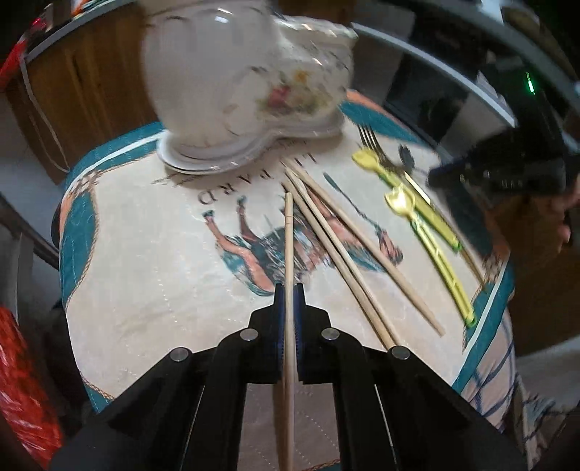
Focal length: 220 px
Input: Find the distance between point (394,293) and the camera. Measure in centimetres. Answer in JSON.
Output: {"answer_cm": 13.9}
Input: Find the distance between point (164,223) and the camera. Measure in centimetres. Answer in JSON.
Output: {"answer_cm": 14.6}
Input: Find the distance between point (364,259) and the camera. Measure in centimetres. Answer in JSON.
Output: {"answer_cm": 15.0}
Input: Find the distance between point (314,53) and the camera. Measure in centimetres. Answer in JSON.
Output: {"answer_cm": 11.8}
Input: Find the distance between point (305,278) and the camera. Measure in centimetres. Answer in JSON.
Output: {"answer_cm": 13.9}
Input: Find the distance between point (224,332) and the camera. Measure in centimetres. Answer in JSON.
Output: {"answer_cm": 11.6}
